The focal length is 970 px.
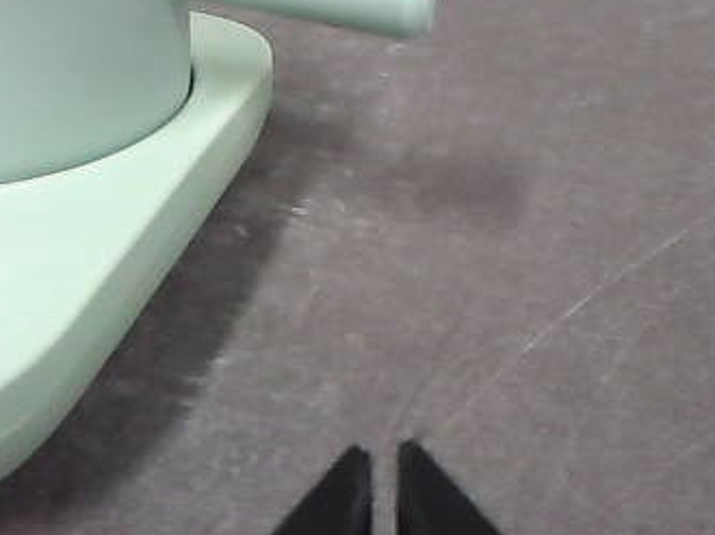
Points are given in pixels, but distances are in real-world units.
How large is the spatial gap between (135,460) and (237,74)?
0.154 meters

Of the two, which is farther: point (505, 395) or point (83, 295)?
point (505, 395)

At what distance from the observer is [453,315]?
1.116 ft

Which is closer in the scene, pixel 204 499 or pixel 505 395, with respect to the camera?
pixel 204 499

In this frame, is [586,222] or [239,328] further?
[586,222]

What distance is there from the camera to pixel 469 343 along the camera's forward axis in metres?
0.328

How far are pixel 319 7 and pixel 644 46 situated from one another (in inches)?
12.46

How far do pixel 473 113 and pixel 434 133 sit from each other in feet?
0.097

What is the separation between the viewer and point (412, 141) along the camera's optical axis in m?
0.445

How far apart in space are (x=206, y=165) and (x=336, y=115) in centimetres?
15.1

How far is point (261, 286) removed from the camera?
34.7 cm

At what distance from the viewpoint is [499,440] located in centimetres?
29.1

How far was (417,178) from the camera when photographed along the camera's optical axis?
1.366ft

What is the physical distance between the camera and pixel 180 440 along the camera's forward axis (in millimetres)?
286

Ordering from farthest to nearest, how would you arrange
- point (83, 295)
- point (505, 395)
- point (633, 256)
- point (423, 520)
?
point (633, 256)
point (505, 395)
point (83, 295)
point (423, 520)

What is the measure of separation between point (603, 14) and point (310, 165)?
0.886ft

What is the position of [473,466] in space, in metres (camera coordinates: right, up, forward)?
(0.033, -0.058, 0.282)

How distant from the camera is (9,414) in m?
0.227

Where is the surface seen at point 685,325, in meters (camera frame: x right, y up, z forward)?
(0.115, -0.021, 0.342)

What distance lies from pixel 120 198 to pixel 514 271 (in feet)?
0.491

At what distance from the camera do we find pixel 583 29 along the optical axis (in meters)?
0.574

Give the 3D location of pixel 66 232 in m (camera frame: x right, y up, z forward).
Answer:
(-0.081, 0.010, 0.273)

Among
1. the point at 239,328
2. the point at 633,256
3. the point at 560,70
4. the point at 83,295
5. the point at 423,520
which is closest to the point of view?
the point at 423,520
